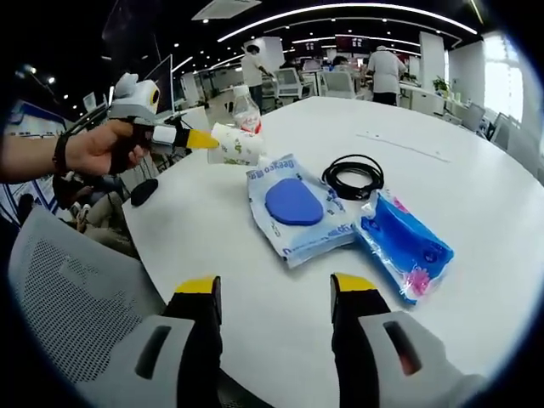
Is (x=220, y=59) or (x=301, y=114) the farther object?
(x=220, y=59)

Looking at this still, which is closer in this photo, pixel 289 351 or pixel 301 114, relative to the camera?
pixel 289 351

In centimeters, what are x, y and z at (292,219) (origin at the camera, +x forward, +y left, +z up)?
(24.2, -2.4, -2.5)

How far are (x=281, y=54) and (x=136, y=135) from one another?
6160 millimetres

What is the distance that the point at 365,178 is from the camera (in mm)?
300

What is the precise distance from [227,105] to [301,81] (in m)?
2.915

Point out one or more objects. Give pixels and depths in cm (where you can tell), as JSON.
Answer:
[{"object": "blue packet", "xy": [405, 243], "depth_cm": 16.4}, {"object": "round white table", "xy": [442, 144]}, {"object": "cup", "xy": [235, 145], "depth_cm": 25.1}, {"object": "grey mesh chair", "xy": [72, 297]}, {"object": "black cable coil", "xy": [354, 178]}]

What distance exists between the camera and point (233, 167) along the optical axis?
1.330 feet

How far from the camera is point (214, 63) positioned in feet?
14.699

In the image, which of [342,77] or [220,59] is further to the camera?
[220,59]

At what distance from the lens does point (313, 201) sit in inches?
10.41

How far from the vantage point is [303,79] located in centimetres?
248.5

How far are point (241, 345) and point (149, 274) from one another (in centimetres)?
18.0

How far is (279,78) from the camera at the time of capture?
2.563m

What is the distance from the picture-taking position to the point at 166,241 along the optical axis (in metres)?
0.259

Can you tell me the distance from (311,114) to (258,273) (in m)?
0.661

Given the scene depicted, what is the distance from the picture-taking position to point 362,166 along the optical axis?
30.8cm

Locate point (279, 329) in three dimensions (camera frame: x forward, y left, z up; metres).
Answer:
(0.145, -0.004, -0.126)
